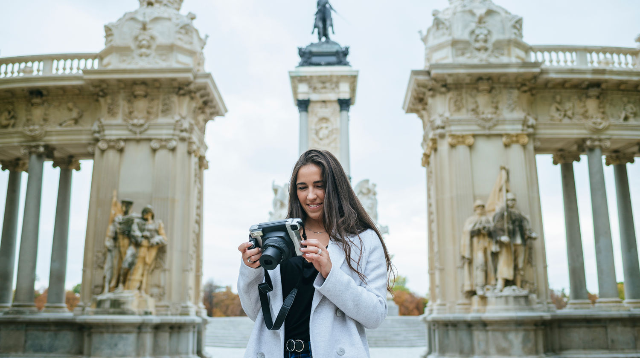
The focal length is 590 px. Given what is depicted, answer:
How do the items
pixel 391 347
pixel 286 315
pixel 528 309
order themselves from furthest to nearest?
pixel 391 347
pixel 528 309
pixel 286 315

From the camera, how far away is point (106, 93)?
61.8 feet

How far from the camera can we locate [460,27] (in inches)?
735

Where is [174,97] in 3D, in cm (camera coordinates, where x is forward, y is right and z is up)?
(1867, -460, 259)

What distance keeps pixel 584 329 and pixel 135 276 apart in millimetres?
12922

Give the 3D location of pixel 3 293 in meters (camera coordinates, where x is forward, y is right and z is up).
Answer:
(20.62, -11.09, -3.99)

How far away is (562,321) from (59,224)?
1795 cm

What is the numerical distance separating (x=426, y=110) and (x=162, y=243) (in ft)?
31.4

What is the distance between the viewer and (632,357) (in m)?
16.2

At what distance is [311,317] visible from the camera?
286cm

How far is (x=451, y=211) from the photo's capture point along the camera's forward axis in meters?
17.8

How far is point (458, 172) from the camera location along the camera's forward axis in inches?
704

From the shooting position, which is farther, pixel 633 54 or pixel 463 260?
pixel 633 54

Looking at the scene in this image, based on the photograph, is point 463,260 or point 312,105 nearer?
point 463,260

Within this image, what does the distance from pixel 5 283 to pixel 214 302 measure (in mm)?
43309

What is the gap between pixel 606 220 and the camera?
62.7 feet

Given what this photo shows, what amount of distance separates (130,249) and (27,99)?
7.29 m

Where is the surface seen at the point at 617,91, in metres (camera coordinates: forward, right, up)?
(19.42, 9.81, 2.88)

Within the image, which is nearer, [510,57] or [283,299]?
[283,299]

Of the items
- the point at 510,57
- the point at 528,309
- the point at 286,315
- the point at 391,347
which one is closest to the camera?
the point at 286,315

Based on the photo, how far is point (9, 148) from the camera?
66.8 ft

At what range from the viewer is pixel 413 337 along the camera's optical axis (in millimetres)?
24219

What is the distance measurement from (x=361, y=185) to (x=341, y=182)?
2531 centimetres
